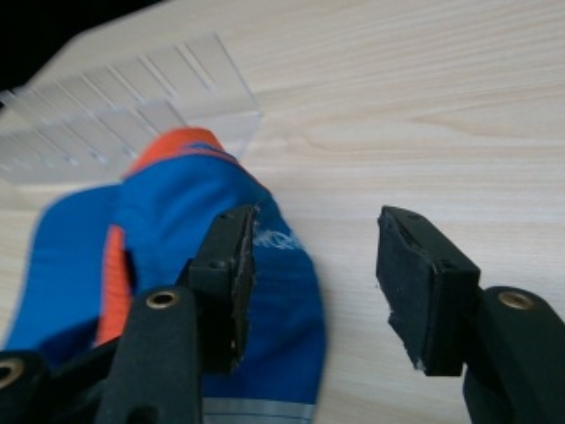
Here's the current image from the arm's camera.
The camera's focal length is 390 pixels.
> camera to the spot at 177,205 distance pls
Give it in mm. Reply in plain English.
Somewhere near 144 millimeters.
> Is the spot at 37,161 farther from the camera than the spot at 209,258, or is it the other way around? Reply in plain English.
The spot at 37,161.
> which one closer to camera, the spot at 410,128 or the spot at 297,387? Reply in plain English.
That's the spot at 297,387.
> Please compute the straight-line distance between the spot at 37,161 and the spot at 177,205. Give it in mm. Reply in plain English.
Approximately 260 millimeters.
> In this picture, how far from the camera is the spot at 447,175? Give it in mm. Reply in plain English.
187 millimeters or so.
